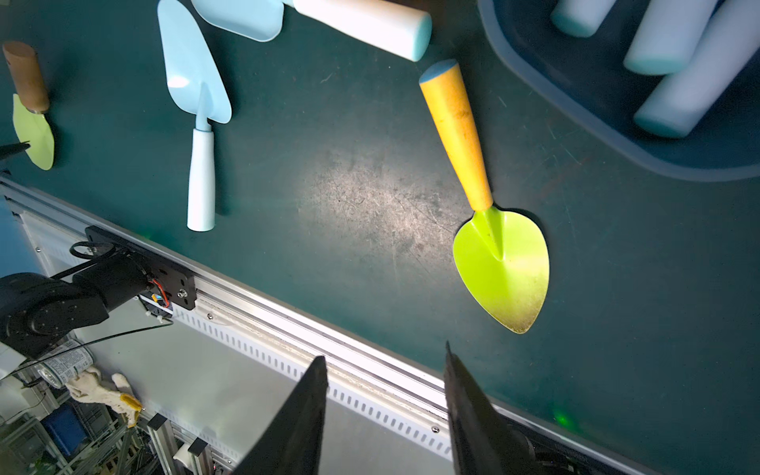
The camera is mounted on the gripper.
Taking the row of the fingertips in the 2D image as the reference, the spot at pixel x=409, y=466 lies below it.
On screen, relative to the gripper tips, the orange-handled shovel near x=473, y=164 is higher.
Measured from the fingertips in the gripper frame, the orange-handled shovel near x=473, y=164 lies 6.0 centimeters right, 3.9 centimeters up and 12.5 centimeters forward.
